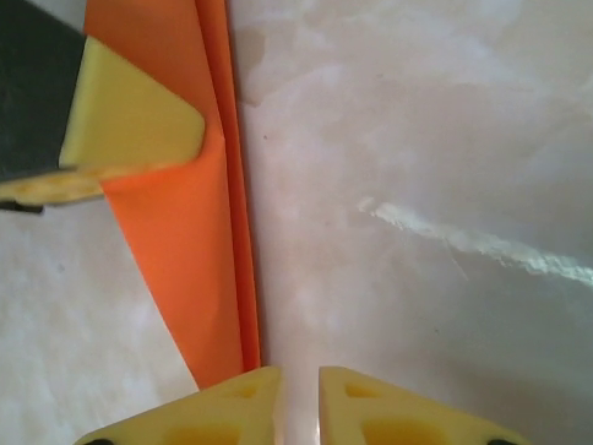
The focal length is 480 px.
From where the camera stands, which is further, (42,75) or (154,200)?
(154,200)

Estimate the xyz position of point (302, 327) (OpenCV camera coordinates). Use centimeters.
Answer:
(0.2, 2.9, 13.5)

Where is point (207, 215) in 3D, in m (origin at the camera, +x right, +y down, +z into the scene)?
(-0.026, -0.002, 0.142)

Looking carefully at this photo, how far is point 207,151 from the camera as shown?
0.142 meters

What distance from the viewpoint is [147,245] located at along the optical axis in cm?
14.2

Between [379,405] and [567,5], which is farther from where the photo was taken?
[567,5]

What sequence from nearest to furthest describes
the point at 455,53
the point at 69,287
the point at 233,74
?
the point at 455,53 < the point at 233,74 < the point at 69,287

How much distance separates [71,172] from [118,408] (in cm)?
10.4

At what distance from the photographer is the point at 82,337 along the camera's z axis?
0.675 feet

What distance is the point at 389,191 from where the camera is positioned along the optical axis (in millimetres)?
123

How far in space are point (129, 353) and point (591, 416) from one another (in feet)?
0.496

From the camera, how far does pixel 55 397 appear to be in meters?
0.213

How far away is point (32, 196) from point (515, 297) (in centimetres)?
13.6

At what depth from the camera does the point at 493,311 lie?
0.341 feet

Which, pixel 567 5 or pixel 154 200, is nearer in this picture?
pixel 567 5

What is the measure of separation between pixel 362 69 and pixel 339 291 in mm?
61

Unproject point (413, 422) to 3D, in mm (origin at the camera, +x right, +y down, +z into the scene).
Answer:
(17, 29, 70)

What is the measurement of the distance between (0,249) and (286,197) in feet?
0.683

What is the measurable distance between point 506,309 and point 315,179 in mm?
62

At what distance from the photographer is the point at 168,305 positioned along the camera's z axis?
14.2 centimetres

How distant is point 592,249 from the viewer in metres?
0.094

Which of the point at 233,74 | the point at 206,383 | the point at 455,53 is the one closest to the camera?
the point at 455,53

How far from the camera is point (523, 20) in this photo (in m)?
0.107
